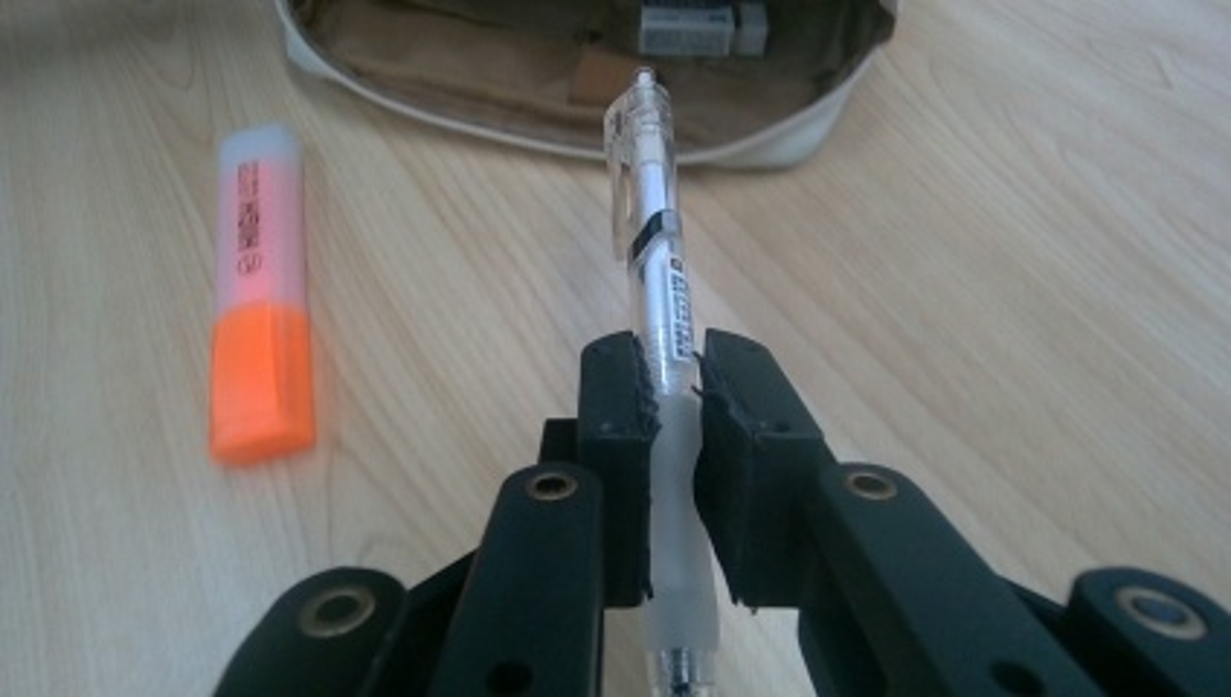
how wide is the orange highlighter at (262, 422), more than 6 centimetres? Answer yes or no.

No

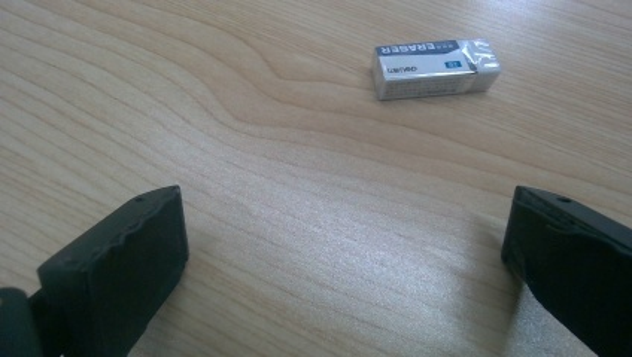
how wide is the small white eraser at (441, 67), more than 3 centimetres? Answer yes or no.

No

